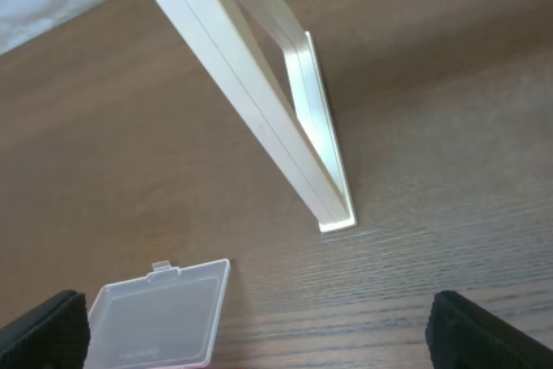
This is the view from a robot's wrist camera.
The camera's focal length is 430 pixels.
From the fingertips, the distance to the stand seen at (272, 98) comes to 116 millimetres.
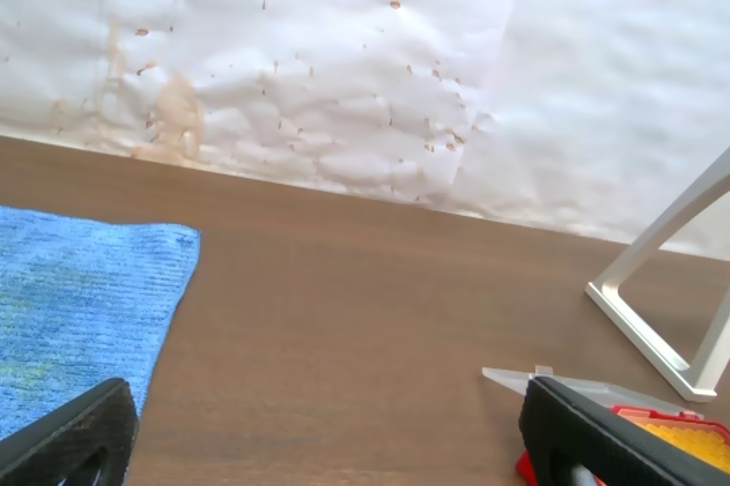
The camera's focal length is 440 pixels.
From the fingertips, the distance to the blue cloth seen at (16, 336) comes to 291 millimetres.
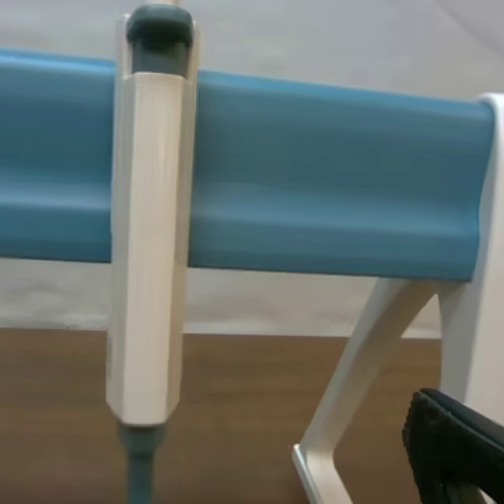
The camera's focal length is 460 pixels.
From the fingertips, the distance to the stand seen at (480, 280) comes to 131 millimetres.
